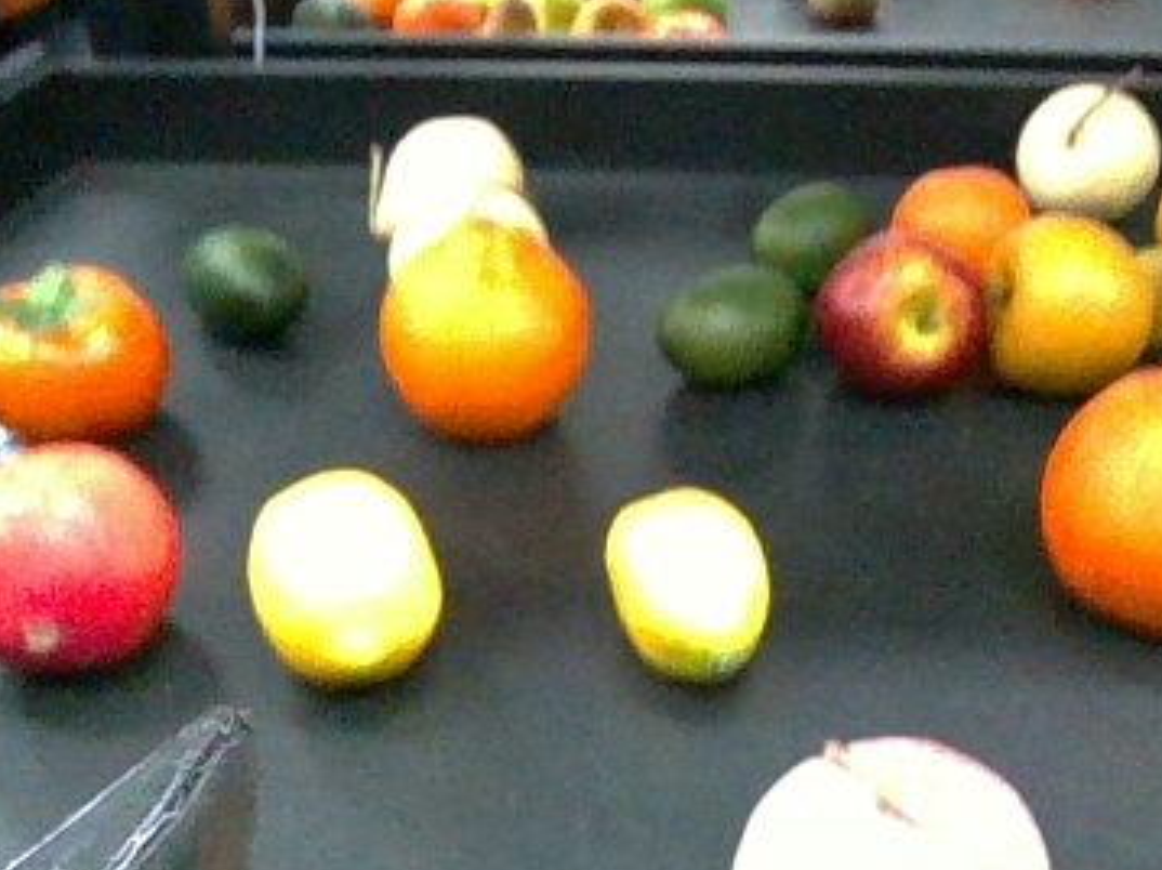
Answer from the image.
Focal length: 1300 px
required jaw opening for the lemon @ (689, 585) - 2.3 inches.
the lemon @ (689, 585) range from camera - 18.0 inches.
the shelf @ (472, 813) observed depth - 16.3 inches.
